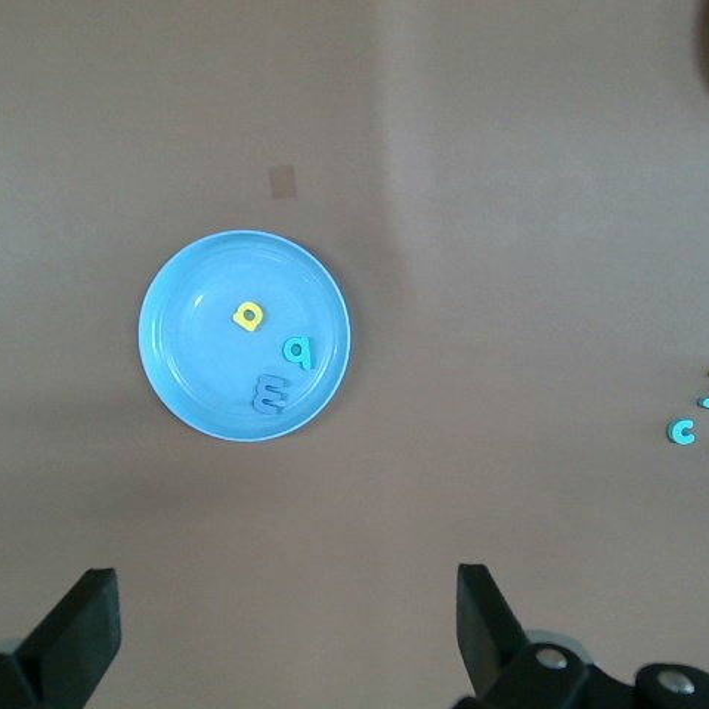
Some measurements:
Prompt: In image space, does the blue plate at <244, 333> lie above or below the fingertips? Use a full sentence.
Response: In the photo, the blue plate at <244, 333> is above the fingertips.

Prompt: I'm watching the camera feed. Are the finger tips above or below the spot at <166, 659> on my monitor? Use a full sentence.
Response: The finger tips appear above the spot at <166, 659> in the image.

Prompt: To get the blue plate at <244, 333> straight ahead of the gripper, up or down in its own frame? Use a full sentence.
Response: To aim directly at the blue plate at <244, 333>, the end effector must shift, in its own frame, up.

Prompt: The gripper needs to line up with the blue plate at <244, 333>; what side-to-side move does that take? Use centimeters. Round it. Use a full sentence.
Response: The left/right displacement of the blue plate at <244, 333> relative to the tool tip is 7 cm left.

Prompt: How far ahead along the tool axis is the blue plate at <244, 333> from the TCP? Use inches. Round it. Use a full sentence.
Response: The remaining forward travel before the fingers are even with the blue plate at <244, 333> is 16 in.

